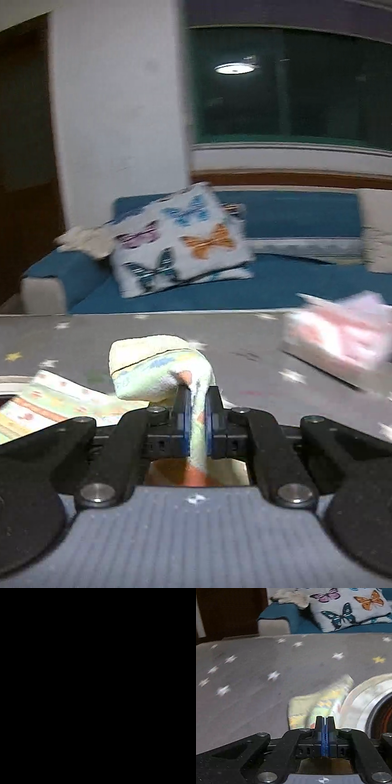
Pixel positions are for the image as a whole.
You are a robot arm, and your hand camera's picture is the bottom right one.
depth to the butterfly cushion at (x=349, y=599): 1.275 m
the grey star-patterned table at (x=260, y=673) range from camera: 0.379 m
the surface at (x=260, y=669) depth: 0.389 m
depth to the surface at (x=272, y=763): 0.074 m
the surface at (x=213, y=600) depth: 1.984 m
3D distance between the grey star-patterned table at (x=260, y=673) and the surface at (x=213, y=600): 2.058 m
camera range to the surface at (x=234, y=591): 1.911 m
